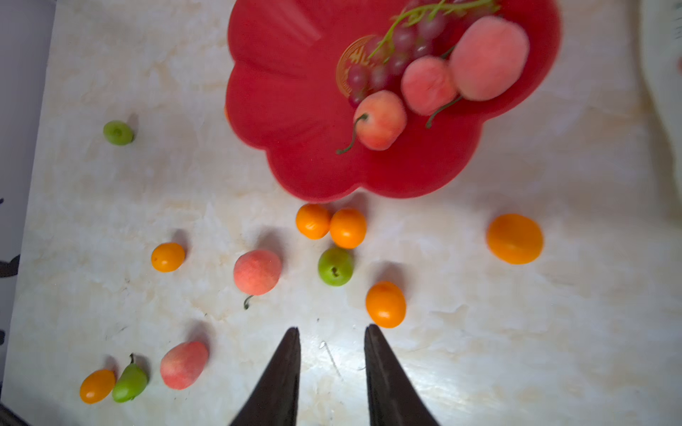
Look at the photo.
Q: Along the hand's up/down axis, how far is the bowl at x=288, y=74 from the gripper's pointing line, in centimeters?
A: About 8.7 centimeters up.
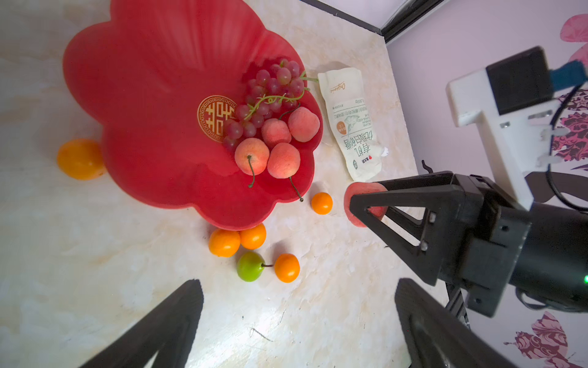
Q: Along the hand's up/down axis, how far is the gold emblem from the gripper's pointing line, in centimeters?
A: About 3.1 centimeters up.
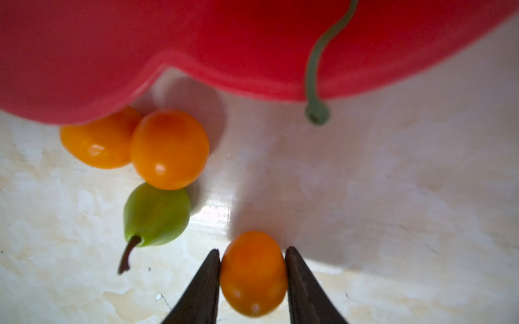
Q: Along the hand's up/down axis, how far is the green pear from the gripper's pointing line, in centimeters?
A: About 2.8 centimeters up.
